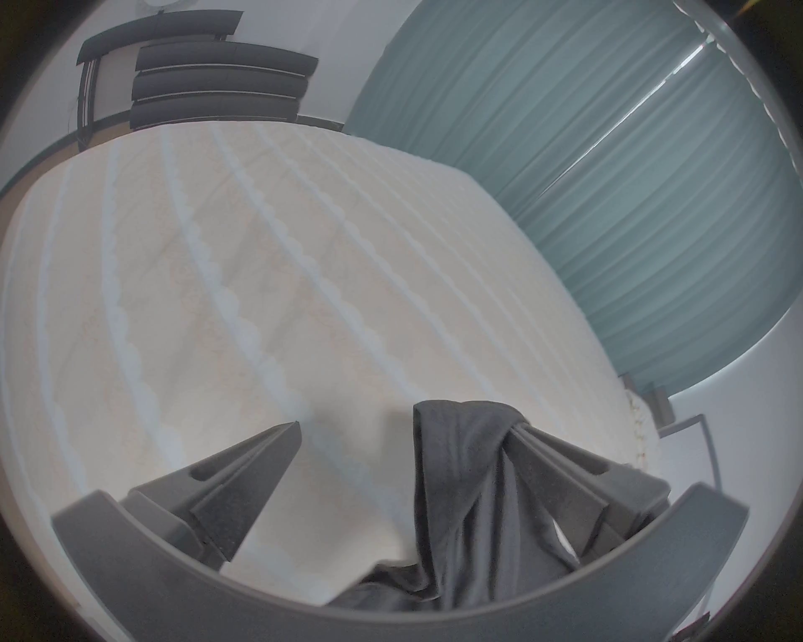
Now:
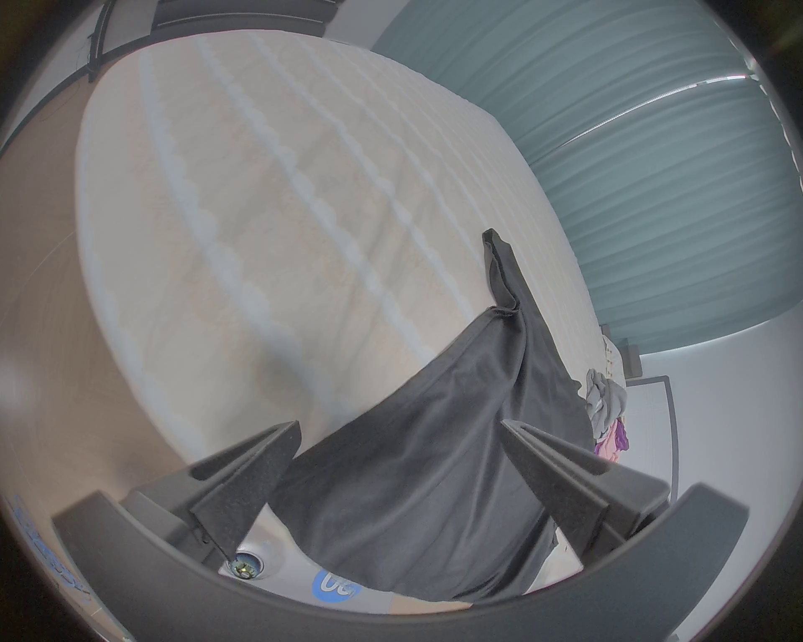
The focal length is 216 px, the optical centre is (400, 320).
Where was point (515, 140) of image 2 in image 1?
[496, 193]
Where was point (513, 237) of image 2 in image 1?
[474, 368]
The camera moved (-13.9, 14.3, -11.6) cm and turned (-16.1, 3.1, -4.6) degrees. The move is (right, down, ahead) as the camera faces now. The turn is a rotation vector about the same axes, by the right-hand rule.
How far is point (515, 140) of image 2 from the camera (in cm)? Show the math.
Same point in image 1: (496, 193)
Lens distortion: too large to triangulate
Depth ≈ 105.0 cm
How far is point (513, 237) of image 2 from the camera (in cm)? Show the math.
Same point in image 1: (474, 368)
Lens distortion: too large to triangulate
Depth ≈ 35.1 cm
